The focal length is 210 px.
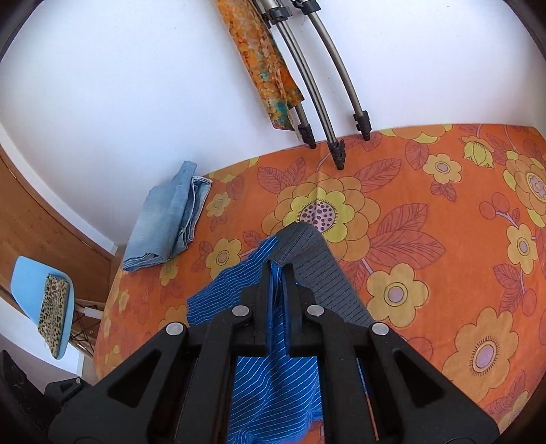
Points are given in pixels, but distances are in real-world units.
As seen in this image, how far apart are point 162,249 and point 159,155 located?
289 mm

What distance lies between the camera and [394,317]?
170 mm

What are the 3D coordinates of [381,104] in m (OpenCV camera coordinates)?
(0.189, -0.195, 0.298)

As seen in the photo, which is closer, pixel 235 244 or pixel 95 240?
pixel 235 244

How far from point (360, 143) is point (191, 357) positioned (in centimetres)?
38.2

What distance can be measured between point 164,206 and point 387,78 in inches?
21.28

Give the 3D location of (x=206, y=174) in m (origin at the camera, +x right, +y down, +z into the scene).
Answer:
(-0.176, -0.108, 0.527)

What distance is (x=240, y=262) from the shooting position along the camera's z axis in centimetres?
29.6

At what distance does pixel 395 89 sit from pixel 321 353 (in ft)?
1.25

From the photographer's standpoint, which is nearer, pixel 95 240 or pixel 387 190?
pixel 387 190

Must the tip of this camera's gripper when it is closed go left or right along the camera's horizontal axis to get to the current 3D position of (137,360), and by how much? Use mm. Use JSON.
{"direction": "left", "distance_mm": 48}

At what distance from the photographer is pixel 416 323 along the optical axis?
15.4cm

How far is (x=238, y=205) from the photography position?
38.7 cm

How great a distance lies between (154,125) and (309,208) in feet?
1.33

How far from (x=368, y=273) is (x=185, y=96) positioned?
0.43 meters

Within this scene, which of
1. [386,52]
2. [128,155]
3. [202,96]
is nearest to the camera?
[386,52]

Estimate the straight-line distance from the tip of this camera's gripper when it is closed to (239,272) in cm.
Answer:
15.9

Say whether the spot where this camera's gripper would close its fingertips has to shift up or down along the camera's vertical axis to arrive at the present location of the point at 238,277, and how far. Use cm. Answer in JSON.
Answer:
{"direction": "down", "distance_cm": 4.7}

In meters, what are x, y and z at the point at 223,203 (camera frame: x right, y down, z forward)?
(-0.101, -0.024, 0.412)

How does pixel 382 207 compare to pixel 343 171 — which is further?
pixel 343 171

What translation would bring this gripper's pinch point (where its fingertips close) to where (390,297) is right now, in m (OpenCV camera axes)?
(0.121, 0.049, 0.055)

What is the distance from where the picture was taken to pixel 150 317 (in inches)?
12.65

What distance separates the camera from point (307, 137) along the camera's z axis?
1.194 ft

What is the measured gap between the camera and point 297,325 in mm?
79

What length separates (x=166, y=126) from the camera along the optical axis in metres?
0.41

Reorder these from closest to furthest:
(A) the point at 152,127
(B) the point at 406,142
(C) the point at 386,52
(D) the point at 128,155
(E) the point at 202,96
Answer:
1. (C) the point at 386,52
2. (B) the point at 406,142
3. (E) the point at 202,96
4. (A) the point at 152,127
5. (D) the point at 128,155

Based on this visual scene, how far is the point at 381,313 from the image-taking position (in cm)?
17.9
